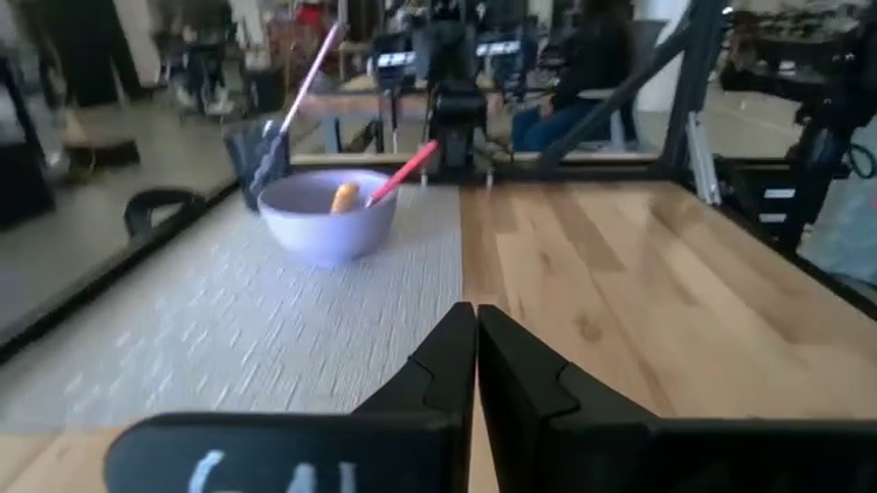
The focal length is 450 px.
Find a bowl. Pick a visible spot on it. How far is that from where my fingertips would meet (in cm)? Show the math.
Where the fingertips would meet: at (482, 328), depth: about 11.0 cm
Bowl: at (326, 218), depth: about 43.0 cm
Forward = object depth - fingertip depth = 43.0 - 11.0 = 32.0 cm
Right of the fingertips: about -12.1 cm
Down from the fingertips: about -5.0 cm
Total distance = sqrt(forward^2 + right^2 + down^2) = sqrt(32.0^2 + (-12.1)^2 + (-5.0)^2) = 34.6 cm
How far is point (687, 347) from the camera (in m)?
0.361
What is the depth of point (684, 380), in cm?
32.8
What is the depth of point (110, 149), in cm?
390.2
